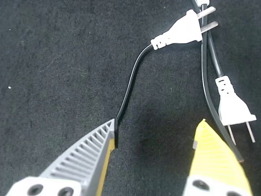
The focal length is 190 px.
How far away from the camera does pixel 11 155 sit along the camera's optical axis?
162mm

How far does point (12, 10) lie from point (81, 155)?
16.5cm

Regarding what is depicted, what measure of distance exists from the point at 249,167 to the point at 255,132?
0.028m

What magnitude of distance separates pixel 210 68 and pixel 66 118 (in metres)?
0.130

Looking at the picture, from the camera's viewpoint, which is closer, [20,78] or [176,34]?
[176,34]

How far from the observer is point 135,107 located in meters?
0.157

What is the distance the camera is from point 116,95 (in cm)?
15.9

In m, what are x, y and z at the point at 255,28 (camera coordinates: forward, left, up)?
(0.156, -0.109, 0.057)

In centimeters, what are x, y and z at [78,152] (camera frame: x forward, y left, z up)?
(9.4, 2.4, -2.9)

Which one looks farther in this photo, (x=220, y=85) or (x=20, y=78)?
(x=20, y=78)

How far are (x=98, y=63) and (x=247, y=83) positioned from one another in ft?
0.411

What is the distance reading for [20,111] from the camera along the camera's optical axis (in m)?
0.166

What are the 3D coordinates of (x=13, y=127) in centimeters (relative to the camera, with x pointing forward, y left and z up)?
(16.4, 9.9, -2.8)

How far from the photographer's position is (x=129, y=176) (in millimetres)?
151

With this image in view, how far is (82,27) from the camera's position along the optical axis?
0.169 m

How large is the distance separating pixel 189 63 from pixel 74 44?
0.336 ft

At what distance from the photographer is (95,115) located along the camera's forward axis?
159 millimetres

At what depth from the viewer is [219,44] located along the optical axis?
0.516ft

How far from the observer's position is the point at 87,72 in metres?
0.164

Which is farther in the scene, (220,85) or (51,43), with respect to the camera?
(51,43)
